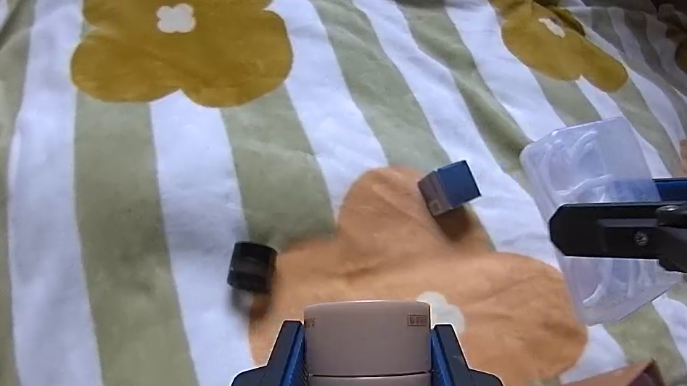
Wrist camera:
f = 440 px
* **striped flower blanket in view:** Y
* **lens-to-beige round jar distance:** 0.105 m
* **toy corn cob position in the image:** not in the image
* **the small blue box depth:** 0.401 m
